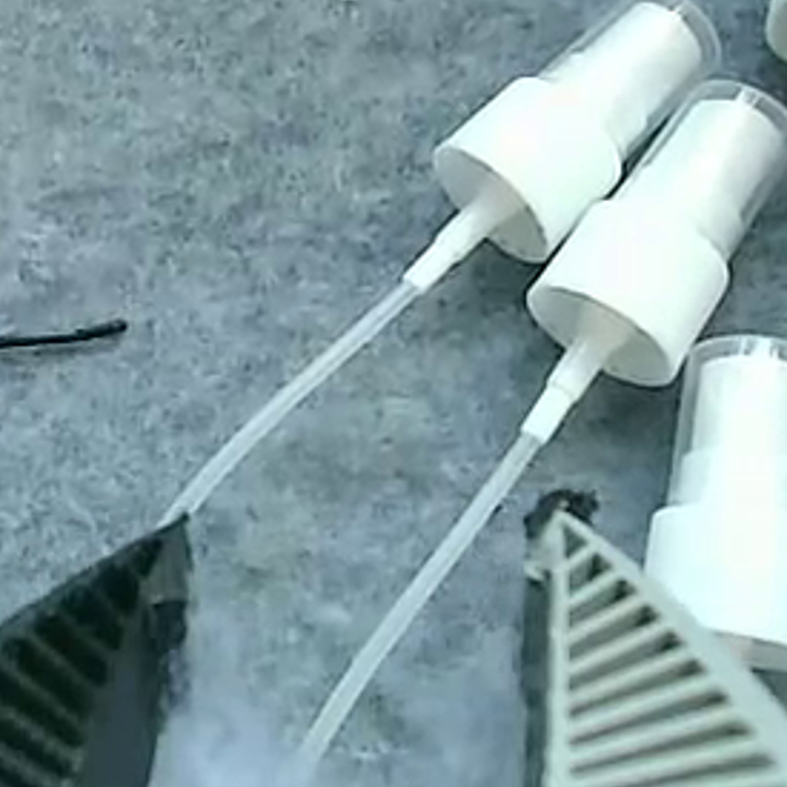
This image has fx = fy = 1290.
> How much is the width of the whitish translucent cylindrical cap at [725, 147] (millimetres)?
The whitish translucent cylindrical cap at [725, 147]: about 17 millimetres.
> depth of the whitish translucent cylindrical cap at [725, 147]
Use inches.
Somewhere near 7.1 inches.
